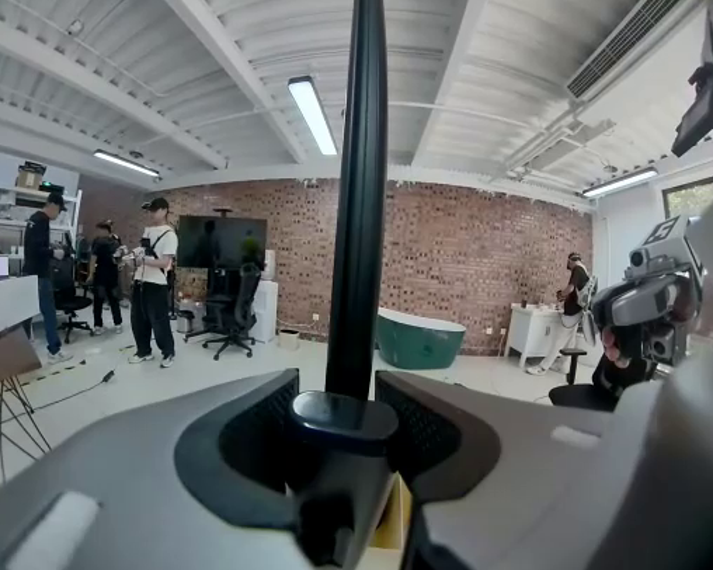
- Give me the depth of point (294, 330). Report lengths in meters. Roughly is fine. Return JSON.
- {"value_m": 2.8}
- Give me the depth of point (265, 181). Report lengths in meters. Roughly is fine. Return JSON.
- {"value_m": 2.9}
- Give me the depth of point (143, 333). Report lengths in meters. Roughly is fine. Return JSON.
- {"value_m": 1.6}
